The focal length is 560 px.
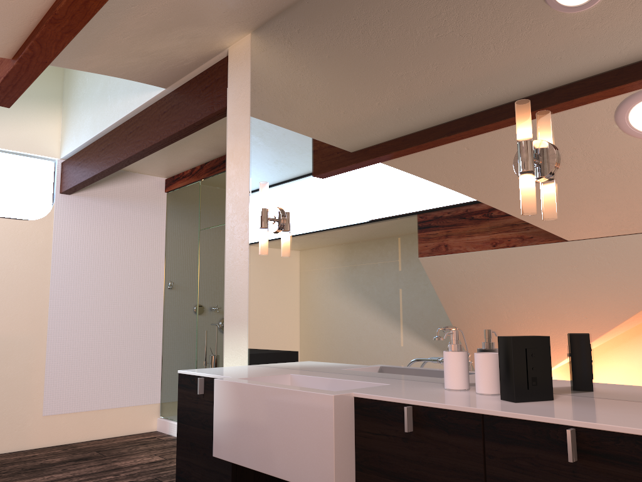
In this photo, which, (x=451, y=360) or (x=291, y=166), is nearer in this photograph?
(x=451, y=360)

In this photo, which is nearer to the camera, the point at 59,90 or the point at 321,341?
the point at 321,341

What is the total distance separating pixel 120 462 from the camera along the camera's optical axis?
4213mm

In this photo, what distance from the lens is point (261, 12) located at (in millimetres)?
2601

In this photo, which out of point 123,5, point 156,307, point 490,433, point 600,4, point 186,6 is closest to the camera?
point 490,433

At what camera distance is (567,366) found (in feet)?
4.95

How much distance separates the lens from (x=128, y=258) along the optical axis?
534cm

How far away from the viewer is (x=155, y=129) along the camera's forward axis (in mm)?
3621

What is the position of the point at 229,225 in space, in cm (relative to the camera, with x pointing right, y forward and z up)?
(-46, 283, 19)

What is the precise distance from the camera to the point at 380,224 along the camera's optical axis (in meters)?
2.05

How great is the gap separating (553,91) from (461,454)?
1046 mm

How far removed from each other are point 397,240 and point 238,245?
3.39 ft

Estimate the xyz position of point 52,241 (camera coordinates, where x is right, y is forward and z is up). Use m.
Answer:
(-2.36, 4.90, 0.19)

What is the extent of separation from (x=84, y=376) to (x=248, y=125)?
3.29 metres

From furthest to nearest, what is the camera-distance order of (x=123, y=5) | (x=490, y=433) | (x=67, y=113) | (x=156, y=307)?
(x=156, y=307) → (x=67, y=113) → (x=123, y=5) → (x=490, y=433)

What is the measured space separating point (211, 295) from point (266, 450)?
324cm

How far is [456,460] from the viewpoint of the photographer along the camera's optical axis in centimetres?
133

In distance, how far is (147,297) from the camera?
17.9 feet

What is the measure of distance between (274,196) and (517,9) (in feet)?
4.14

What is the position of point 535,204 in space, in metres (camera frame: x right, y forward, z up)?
(0.60, 1.54, 0.16)

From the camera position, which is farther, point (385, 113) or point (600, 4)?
point (385, 113)

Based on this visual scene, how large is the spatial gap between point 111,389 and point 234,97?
336 cm

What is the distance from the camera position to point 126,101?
3995mm
